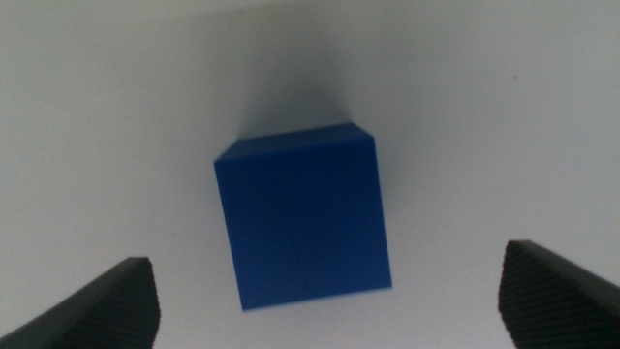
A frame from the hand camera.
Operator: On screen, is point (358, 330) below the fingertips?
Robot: yes
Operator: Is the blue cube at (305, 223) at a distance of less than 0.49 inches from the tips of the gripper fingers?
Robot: no
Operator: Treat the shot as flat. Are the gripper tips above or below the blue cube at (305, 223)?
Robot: below
